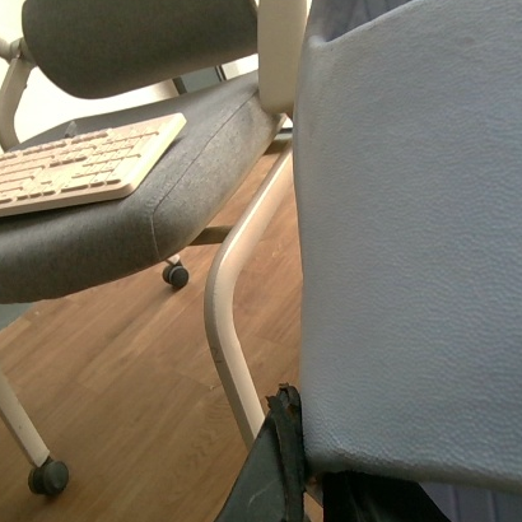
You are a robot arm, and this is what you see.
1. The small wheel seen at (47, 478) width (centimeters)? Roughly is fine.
6 cm.
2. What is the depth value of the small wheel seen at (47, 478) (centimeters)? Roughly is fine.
83 cm.
